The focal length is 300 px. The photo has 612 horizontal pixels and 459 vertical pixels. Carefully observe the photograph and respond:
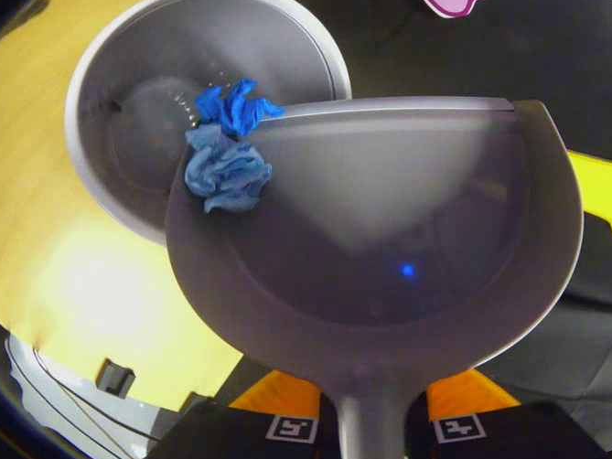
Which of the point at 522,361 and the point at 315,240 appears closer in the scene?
the point at 315,240

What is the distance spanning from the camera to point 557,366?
39.7cm

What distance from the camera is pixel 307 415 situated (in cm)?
7.9

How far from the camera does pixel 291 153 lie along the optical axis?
0.530ft

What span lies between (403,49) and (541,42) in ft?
0.591

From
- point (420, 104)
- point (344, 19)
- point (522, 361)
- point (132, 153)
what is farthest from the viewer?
point (522, 361)

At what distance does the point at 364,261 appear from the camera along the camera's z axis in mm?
150

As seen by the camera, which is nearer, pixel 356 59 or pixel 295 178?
pixel 295 178

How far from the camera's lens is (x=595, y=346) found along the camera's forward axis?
1.084 ft

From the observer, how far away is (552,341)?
39.4 centimetres

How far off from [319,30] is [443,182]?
17.8 cm

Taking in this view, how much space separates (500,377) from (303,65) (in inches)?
30.34

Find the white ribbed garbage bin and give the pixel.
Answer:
(148, 110)

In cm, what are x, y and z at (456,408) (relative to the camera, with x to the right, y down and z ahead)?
(4.4, 6.7, 6.8)

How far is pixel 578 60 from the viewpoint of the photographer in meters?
0.130

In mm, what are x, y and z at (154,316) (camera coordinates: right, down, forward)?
(-275, 172, 446)

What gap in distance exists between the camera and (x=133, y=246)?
0.412 metres

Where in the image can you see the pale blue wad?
(223, 173)

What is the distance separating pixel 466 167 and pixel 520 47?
0.667 ft

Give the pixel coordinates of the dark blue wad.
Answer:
(233,106)

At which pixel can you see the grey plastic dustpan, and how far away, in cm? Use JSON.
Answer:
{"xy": [386, 246], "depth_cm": 14.8}
